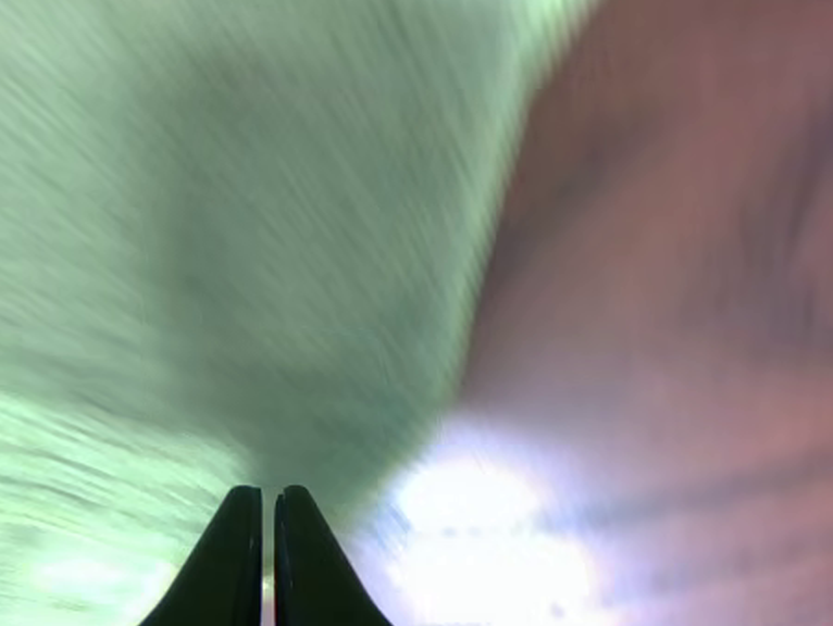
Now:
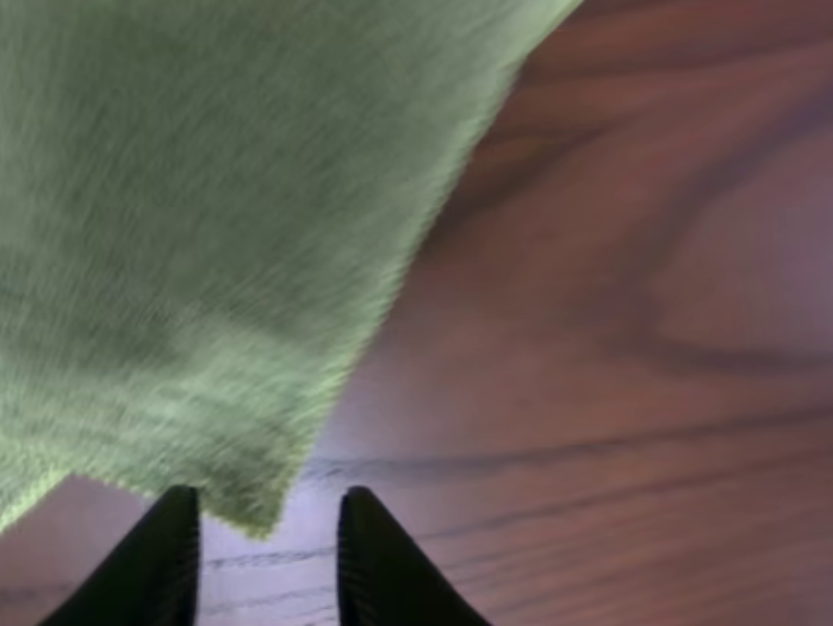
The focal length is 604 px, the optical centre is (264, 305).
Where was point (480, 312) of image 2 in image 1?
[577, 339]
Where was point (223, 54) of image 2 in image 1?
[242, 152]
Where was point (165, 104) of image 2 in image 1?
[202, 209]
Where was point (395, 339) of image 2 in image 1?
[485, 386]
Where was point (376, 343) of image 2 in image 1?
[465, 394]
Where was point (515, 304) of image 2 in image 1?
[618, 323]
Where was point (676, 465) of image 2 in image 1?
out of view
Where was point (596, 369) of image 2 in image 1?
[756, 380]
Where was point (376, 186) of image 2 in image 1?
[420, 234]
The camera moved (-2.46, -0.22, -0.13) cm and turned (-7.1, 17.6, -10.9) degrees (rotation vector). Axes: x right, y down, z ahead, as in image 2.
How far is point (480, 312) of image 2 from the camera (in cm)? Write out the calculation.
Match in image 1: (577, 339)
Lens distortion: small
Corrected for the turn = (577, 339) rotated by (7.1, -17.6, 10.9) degrees = (365, 300)
Parallax in x = 365 - 480 = -115 px
Pixels from centre = 365 - 264 = 101 px
Depth = (focal length * move right - pixels from centre * move ahead) / parallax = (604 * (-2.46) - 101 * (-0.13)) / (-115) = (-1485.84 - (-13.13)) / (-115) = -1472.71 / (-115) = 12.8 cm
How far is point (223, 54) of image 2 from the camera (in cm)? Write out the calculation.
Match in image 1: (242, 152)
Lens distortion: small
Corrected for the turn = (242, 152) rotated by (7.1, -17.6, 10.9) degrees = (85, 38)
Parallax in x = 85 - 223 = -138 px
Pixels from centre = 85 - 264 = -179 px
Depth = (focal length * move right - pixels from centre * move ahead) / parallax = (604 * (-2.46) - (-179) * (-0.13)) / (-138) = (-1485.84 - 23.27) / (-138) = -1509.11 / (-138) = 10.9 cm
